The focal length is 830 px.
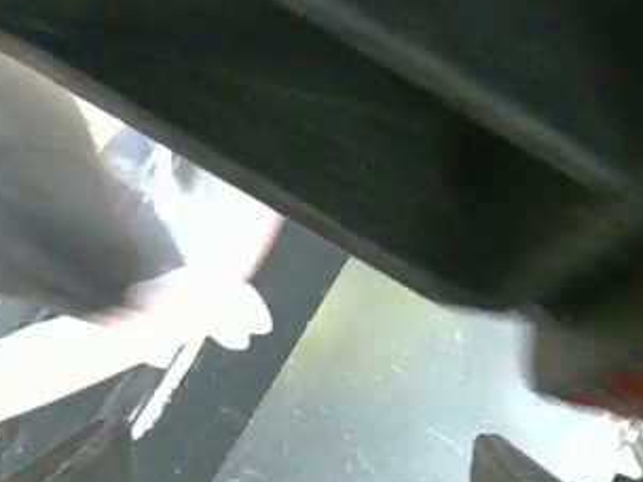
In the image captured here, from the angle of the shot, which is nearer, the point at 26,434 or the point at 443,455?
the point at 26,434

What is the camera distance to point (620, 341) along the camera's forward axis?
0.215ft

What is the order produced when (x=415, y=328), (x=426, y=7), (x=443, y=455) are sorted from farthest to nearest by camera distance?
(x=443, y=455), (x=415, y=328), (x=426, y=7)

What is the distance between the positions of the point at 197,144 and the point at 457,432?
1.727ft

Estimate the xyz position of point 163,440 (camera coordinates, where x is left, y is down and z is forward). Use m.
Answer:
(0.075, 0.095, 0.384)

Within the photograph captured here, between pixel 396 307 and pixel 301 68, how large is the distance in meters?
0.427

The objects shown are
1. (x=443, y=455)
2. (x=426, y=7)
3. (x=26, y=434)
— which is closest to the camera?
(x=426, y=7)

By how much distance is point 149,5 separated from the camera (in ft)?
0.229

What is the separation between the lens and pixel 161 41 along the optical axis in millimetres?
73

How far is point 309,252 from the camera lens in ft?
1.419

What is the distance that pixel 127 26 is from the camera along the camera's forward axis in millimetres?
72

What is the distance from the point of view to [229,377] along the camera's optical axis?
40.7 centimetres

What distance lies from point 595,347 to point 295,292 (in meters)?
0.363

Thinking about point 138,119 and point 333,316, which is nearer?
point 138,119

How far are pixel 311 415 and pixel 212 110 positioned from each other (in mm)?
397

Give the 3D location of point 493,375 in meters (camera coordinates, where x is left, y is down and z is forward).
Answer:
(-0.124, 0.097, 0.588)

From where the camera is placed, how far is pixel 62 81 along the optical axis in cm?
7.6

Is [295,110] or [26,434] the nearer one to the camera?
[295,110]

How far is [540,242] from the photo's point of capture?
0.069m

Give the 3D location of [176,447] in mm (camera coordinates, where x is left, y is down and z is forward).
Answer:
(70, 99, 391)

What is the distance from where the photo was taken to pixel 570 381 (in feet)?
0.239

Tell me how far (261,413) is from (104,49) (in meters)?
0.370

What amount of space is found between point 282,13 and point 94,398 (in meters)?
0.316
